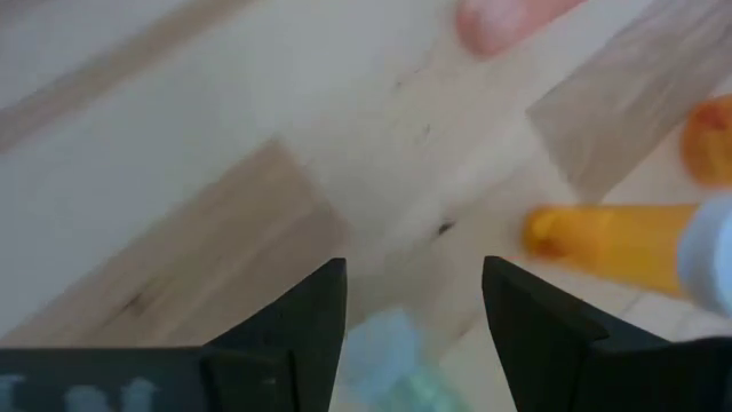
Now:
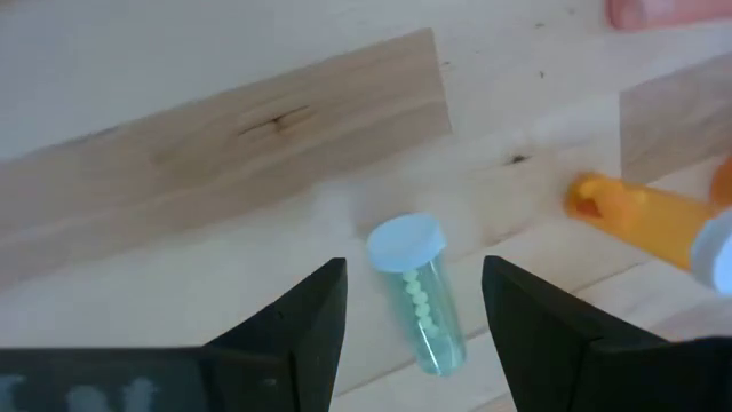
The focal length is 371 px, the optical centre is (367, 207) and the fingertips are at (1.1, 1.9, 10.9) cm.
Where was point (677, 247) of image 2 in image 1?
[662, 270]
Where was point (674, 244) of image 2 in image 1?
[657, 266]
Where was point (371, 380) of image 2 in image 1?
out of view
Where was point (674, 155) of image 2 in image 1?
[624, 149]
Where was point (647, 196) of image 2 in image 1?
[610, 213]
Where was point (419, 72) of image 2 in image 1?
[283, 185]
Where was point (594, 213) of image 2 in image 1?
[556, 253]
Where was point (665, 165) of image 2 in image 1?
[620, 165]
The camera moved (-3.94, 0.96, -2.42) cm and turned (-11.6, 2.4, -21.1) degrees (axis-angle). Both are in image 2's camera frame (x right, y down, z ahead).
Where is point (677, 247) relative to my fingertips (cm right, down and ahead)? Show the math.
In image 1: (662, 270)
Lens distortion: small
Without the rotation = (662, 270) rotated by (11.6, -2.4, 21.1) degrees = (601, 287)
Shift in x = 601 - 677 = -76 px
Pixels from centre = 601 - 367 = 234 px
Depth = (focal length · move right - pixels from centre · move ahead) / shift = (371 · (-3.94) - 234 · (-2.42)) / (-76) = (-1461.74 - (-566.28)) / (-76) = -895.46 / (-76) = 11.8 cm
Right of the camera = (x - centre x) · depth / focal length = (677 - 367) · 11.8 / 371 = 9.9 cm
Down from the camera = (y - centre y) · depth / focal length = (247 - 207) · 11.8 / 371 = 1.3 cm
From the fingertips = (right, down, depth) - fingertips = (9.9, 1.3, 11.8) - (1.1, 1.9, 10.9) = (8.8, -0.6, 0.9) cm
If I closed now, would that point be between the fingertips? no
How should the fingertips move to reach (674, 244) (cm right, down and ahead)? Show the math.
In image 1: (657, 266)
Lens distortion: small
Without the rotation = (657, 266) rotated by (11.6, -2.4, 21.1) degrees = (599, 282)
Shift in x = 599 - 674 = -75 px
Pixels from centre = 599 - 367 = 232 px
Depth = (focal length · move right - pixels from centre · move ahead) / shift = (371 · (-3.94) - 232 · (-2.42)) / (-75) = (-1461.74 - (-561.44)) / (-75) = -900.3 / (-75) = 12.0 cm
Right of the camera ≈ 10.1 cm
Down from the camera ≈ 1.2 cm
From the fingertips = (right, down, depth) - fingertips = (10.1, 1.2, 12.0) - (1.1, 1.9, 10.9) = (9.0, -0.7, 1.1) cm
If I closed now, would that point be between the fingertips? no
